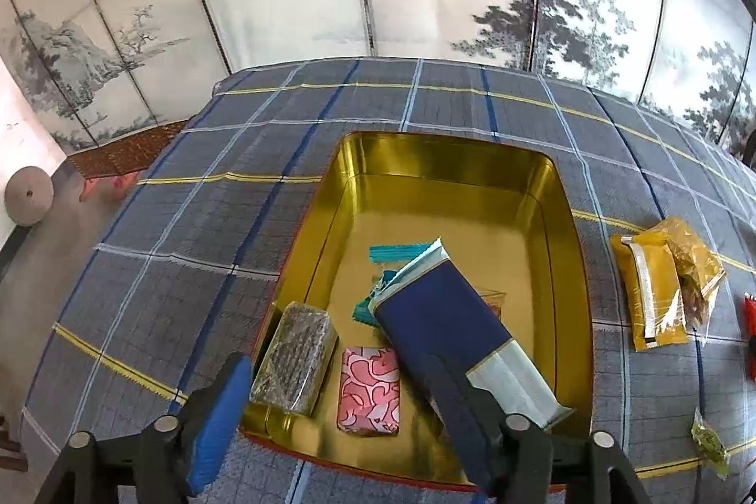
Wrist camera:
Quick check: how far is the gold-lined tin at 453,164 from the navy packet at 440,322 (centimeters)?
15.1 cm

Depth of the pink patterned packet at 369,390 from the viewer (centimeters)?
16.0 cm

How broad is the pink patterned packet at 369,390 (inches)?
1.3 in

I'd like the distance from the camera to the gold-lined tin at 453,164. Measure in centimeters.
24.8 cm

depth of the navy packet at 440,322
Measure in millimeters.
162 mm

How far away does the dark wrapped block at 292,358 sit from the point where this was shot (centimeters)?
16.5 cm

